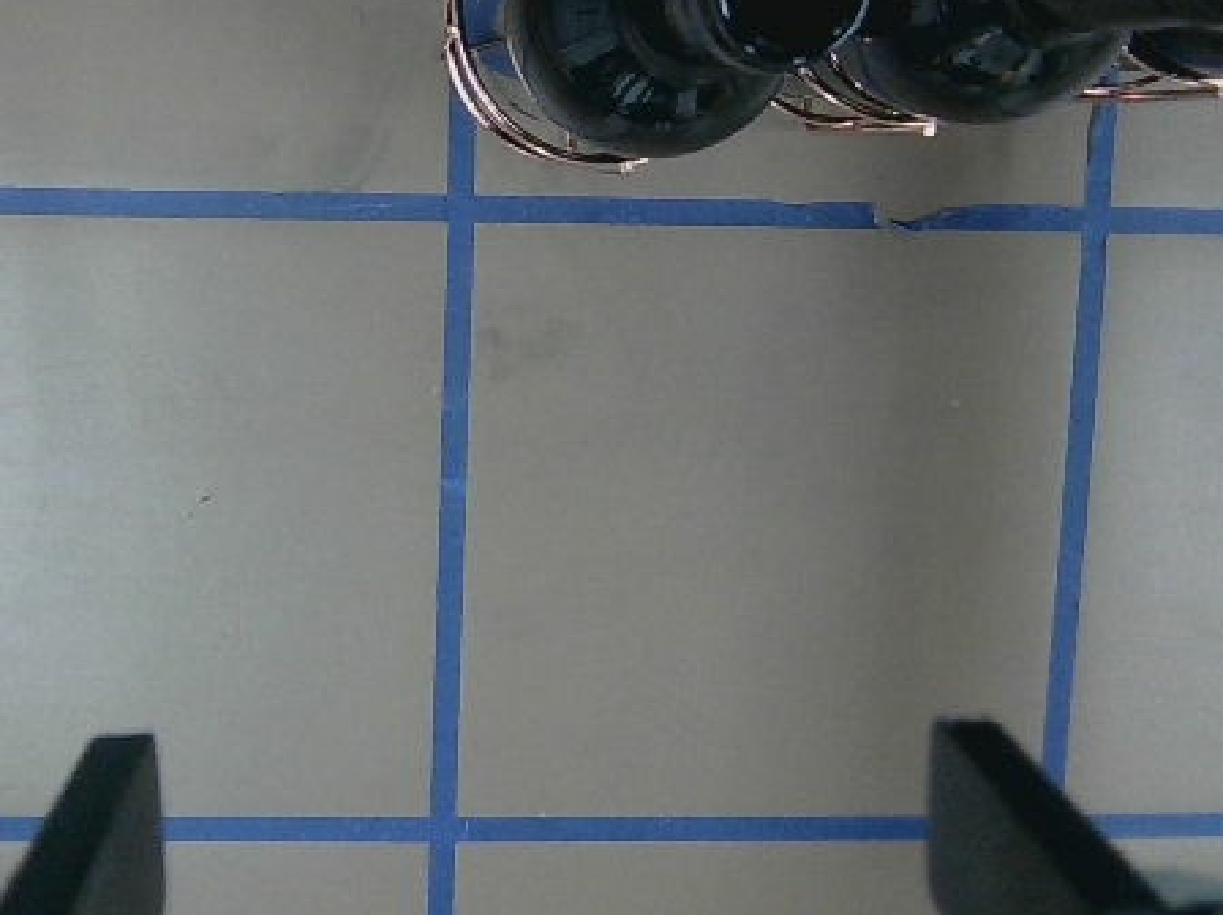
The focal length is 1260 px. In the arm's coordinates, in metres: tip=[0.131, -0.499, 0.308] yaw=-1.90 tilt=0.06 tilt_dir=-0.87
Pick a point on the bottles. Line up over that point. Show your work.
Bottles: pixel (655, 20)
Going straight down, the gripper lands at: (454, 408)
Error right in the picture: about 0.036 m
Error up in the picture: about 0.110 m
Picture right, in the arm's axes = (cos(yaw), sin(yaw)) = (cos(-1.90), sin(-1.90)) = (-0.323, -0.946)
Picture up, in the arm's axes = (-sin(yaw), cos(yaw)) = (0.946, -0.323)
Move = error right * picture right + error up * picture up = 0.036 * (-0.323, -0.946) + 0.110 * (0.946, -0.323) = (0.092, -0.070) m
Goal = tip + move = (0.131, -0.499) + (0.092, -0.070) = (0.223, -0.569) m
Distance to move = sqrt(0.092^2 + (-0.070)^2) = 0.116 m
Lined up to begin with (within 0.02 m)? 0.116 >= 0.02, so no
